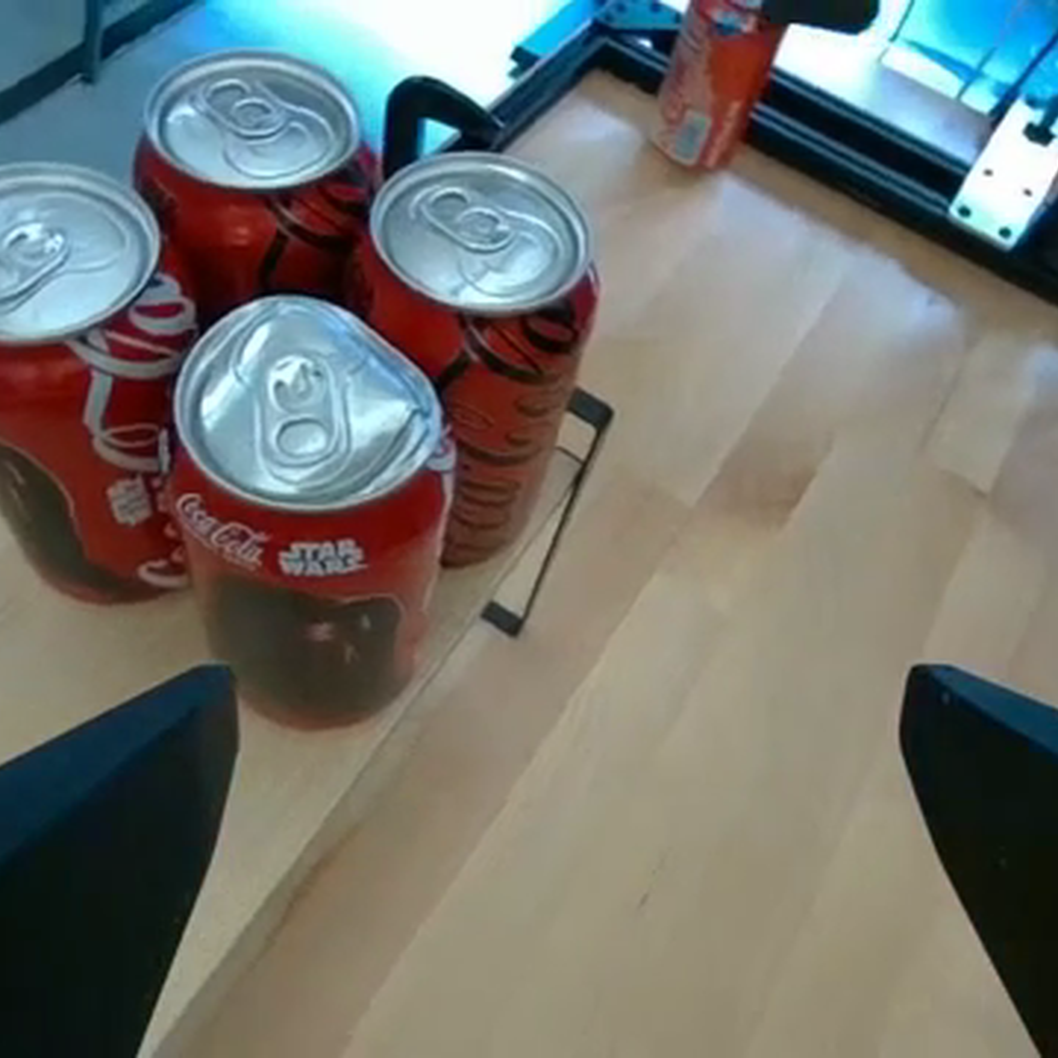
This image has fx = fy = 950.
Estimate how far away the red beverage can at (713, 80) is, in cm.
62.7
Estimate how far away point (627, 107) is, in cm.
70.3
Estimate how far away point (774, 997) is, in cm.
40.6
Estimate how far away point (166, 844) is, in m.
0.088
